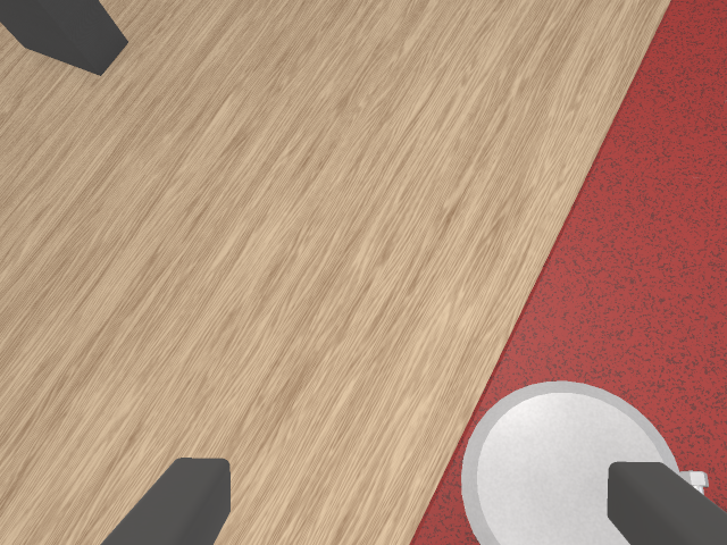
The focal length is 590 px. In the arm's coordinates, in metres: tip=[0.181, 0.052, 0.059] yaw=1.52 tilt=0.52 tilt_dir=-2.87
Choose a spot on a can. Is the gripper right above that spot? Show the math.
Can: pixel (552, 464)
Where the gripper would land: (454, 515)
Offset right in the picture ~ 0.032 m
Offset up in the picture ~ 0.007 m
Picture right, in the arm's axes = (cos(yaw), sin(yaw)) = (cos(1.52), sin(1.52)) = (0.051, 0.999)
Picture up, in the arm's axes = (-sin(yaw), cos(yaw)) = (-0.999, 0.051)
Move = offset right * picture right + offset up * picture up = 0.032 * (0.051, 0.999) + 0.007 * (-0.999, 0.051) = (-0.005, 0.032) m
New position = tip + move = (0.181, 0.052) + (-0.005, 0.032) = (0.176, 0.084) m
Distance to move = sqrt((-0.005)**2 + 0.032**2) = 0.032 m
Lined up (within 0.02 m)? 0.032 >= 0.02, so no
